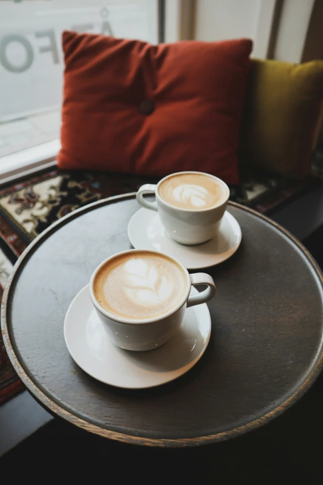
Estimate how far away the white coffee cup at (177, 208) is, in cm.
64.3
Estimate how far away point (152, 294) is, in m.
0.461
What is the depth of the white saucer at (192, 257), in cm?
68.5
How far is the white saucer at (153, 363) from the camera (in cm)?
49.6
